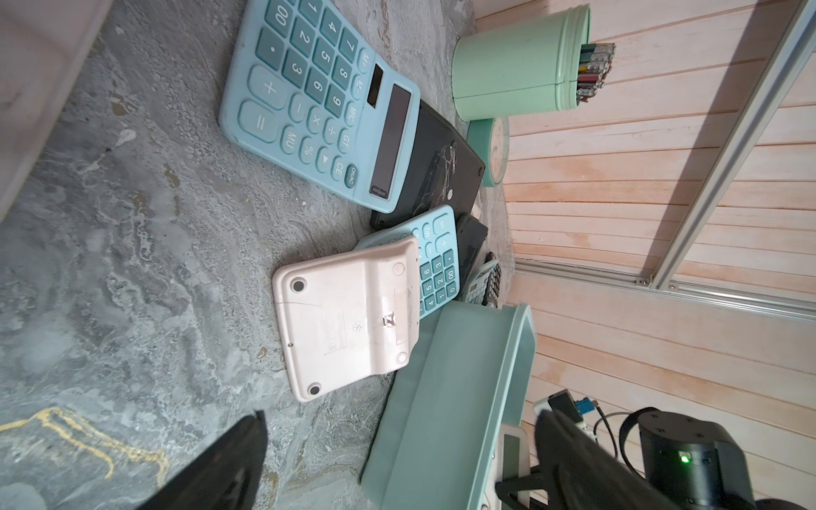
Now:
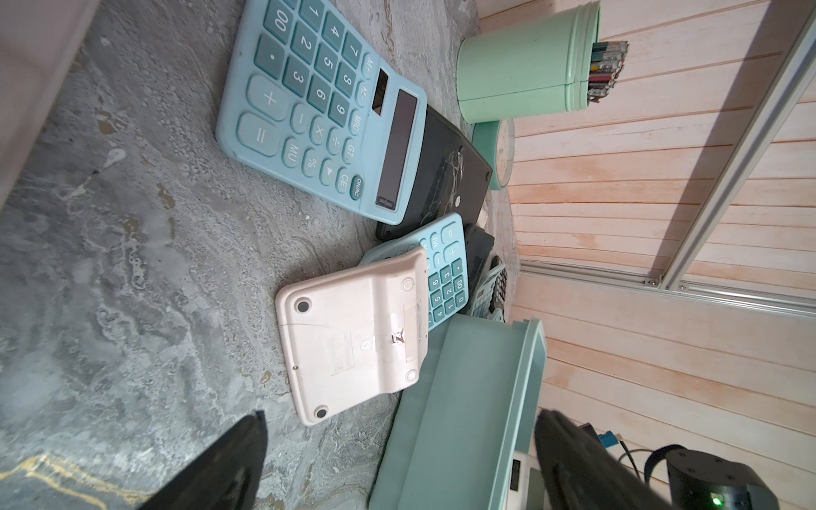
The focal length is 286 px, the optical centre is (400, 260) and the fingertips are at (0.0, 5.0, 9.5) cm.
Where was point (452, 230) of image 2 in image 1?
[444, 222]
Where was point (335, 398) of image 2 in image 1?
[327, 376]
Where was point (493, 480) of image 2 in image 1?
[478, 459]
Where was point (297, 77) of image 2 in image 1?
[295, 69]
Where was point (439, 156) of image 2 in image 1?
[432, 150]
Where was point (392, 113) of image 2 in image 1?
[386, 107]
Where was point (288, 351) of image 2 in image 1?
[284, 328]
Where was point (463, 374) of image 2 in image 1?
[454, 359]
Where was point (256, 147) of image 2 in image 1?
[255, 133]
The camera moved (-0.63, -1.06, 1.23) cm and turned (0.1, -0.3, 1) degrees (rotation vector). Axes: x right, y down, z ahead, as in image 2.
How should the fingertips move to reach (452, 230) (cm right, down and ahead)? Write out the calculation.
In image 1: (444, 222)
Lens distortion: small
With the camera's turn undone = (444, 222) rotated by (-0.1, 0.3, -1) degrees = (445, 222)
Parallax in y = 222 - 230 = -8 px, too small to triangulate
Depth ≈ 29.4 cm
Right of the camera ≈ 5.4 cm
Down from the camera ≈ -2.9 cm
Offset = (right, down, depth) - fingertips = (5.4, -2.9, 29.4) - (0.0, 5.0, 9.5) = (5.4, -7.9, 19.9) cm
Is that point where the fingertips would close? no
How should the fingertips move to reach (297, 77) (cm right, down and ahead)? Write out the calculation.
In image 1: (295, 69)
Lens distortion: small
With the camera's turn undone = (295, 69) rotated by (-0.1, 0.3, -1) degrees = (294, 72)
Parallax in y = 72 - 77 = -5 px, too small to triangulate
Depth ≈ 17.7 cm
Right of the camera ≈ -6.4 cm
Down from the camera ≈ -10.6 cm
Offset = (right, down, depth) - fingertips = (-6.4, -10.6, 17.7) - (0.0, 5.0, 9.5) = (-6.4, -15.6, 8.2) cm
Is that point where the fingertips would close? no
